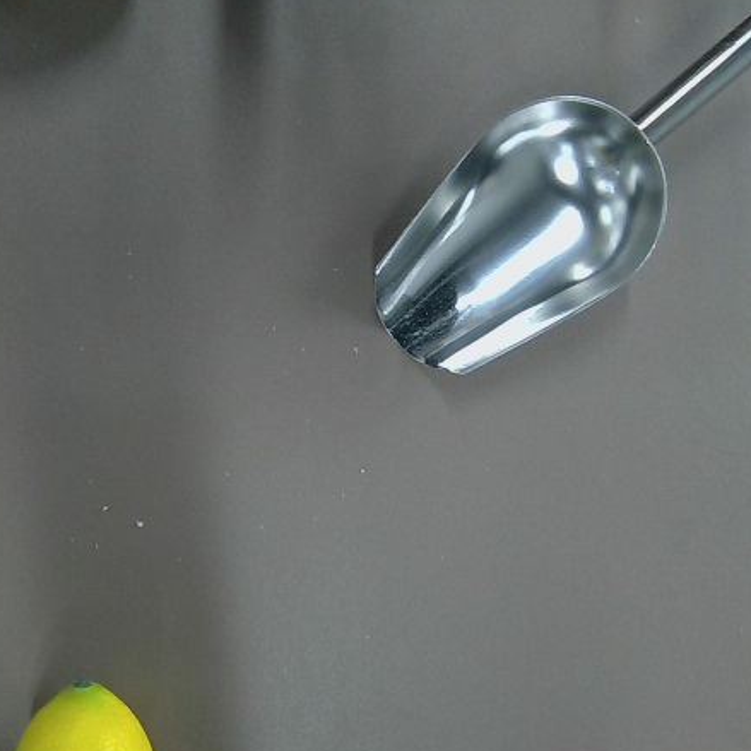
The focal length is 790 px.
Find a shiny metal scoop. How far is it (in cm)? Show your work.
Pixel: (529, 230)
Endpoints: (538, 101), (660, 231)
Apparent size = sqrt((660 - 538)^2 + (231 - 101)^2) = 178 px
Actual size: about 8.5 cm
Depth = focal length * actual size / apparent size = 790 * 8.5 / 178 = 37.7 cm
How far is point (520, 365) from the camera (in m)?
0.41
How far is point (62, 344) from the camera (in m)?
0.41
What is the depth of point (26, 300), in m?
0.41
